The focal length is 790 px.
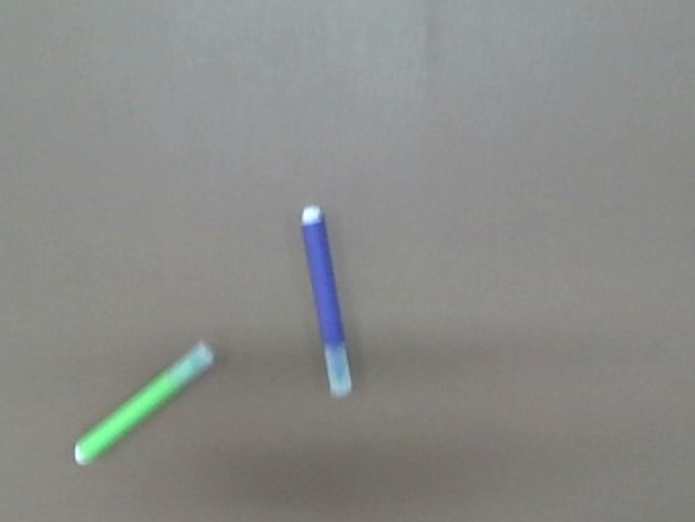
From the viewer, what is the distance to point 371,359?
575 mm

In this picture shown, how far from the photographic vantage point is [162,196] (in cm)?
55.9

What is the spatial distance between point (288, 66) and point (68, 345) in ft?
0.840

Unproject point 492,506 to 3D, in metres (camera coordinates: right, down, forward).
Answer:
(0.111, 0.189, 0.591)

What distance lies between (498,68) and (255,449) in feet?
1.054

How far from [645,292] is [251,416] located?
29.9cm

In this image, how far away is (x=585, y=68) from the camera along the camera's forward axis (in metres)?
0.541

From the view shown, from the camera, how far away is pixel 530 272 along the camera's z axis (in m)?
0.563

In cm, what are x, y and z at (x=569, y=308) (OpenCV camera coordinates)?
(15.9, 3.5, 56.7)

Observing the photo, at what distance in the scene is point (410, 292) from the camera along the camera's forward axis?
0.567 metres

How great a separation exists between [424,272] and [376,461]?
14.9 cm

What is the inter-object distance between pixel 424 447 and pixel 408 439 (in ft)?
0.046

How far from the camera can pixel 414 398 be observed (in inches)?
22.82

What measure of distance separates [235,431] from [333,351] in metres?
0.099

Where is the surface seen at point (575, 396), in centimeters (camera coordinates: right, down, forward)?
(16.8, 10.0, 57.6)

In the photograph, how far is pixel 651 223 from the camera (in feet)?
1.822

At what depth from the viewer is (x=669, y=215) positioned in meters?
0.555

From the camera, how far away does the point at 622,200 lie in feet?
1.817

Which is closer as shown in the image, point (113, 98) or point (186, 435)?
point (113, 98)
